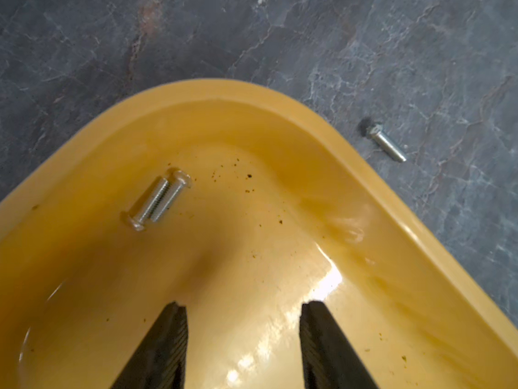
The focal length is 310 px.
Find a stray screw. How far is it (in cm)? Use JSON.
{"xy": [374, 131], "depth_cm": 15.3}
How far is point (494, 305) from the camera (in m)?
0.160
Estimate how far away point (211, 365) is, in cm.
13.7
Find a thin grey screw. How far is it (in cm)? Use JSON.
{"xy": [181, 180], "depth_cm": 13.7}
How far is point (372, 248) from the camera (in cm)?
12.9
